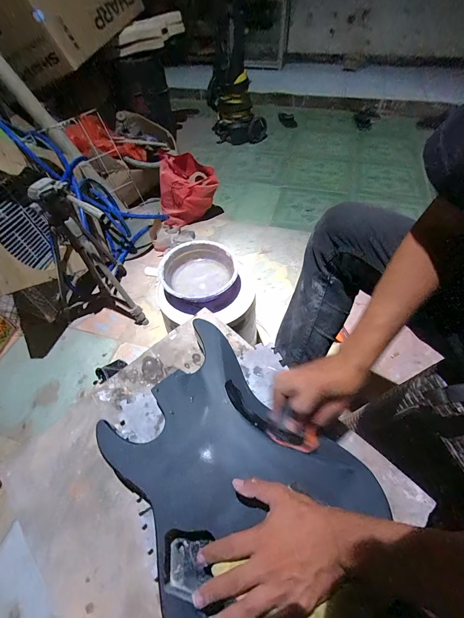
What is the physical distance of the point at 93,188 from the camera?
4.084 feet

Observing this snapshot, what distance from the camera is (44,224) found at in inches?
39.02

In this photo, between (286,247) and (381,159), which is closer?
(286,247)

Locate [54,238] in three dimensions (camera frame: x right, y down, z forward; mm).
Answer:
(-523, -208, 846)

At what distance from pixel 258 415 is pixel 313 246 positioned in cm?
32.0

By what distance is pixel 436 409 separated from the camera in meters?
0.485

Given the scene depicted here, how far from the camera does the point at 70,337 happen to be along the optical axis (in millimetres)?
1070

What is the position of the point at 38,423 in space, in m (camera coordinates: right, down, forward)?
(-0.603, 0.357, 0.896)

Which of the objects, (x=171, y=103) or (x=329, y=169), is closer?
(x=329, y=169)

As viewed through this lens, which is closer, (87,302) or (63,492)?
(63,492)

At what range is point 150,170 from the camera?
4.515 ft

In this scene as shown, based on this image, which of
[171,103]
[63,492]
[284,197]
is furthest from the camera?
[171,103]

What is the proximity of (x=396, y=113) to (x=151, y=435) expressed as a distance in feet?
8.887

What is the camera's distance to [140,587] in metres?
0.371

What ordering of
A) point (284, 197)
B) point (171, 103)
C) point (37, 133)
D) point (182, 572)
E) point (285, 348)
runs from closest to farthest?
point (182, 572), point (285, 348), point (37, 133), point (284, 197), point (171, 103)

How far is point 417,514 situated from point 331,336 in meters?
0.296

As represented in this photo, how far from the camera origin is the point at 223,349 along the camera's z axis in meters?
0.513

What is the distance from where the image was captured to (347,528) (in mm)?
303

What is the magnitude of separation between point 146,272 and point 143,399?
84.7cm

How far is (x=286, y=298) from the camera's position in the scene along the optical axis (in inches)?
46.50

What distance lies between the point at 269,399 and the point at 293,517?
191mm

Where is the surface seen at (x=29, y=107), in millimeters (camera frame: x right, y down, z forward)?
(-872, -872, 1240)

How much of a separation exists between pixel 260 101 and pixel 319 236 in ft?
6.247
